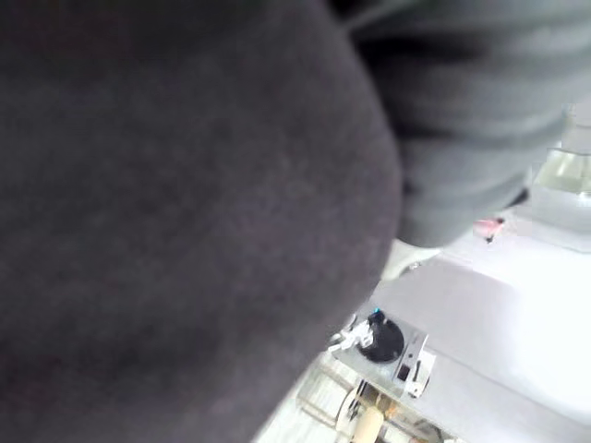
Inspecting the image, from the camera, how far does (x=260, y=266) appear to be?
0.230 feet

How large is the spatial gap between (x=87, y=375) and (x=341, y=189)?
71 mm

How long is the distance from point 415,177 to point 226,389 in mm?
69

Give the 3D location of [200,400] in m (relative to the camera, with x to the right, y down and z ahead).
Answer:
(-0.025, 0.041, 0.067)

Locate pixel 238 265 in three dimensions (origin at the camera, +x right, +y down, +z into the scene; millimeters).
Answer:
(-16, 9, 68)

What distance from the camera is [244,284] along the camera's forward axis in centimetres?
6.8

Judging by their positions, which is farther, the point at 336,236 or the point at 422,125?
the point at 336,236

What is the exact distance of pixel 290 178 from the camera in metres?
0.073

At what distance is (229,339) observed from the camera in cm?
6.8

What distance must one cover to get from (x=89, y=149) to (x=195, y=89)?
0.027 meters

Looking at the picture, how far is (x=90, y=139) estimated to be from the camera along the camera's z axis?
2.35 inches

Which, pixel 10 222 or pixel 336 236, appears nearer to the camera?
pixel 10 222

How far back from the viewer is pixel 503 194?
0.226 feet

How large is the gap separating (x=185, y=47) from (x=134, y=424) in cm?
8.6

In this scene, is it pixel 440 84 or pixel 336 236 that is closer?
pixel 440 84

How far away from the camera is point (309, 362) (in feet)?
0.284

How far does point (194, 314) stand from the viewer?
6.5 centimetres

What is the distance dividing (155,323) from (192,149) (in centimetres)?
4.1

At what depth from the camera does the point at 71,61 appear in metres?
0.058

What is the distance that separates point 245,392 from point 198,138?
0.216ft

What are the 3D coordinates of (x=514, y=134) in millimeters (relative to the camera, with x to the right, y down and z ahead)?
(43, -20, 57)
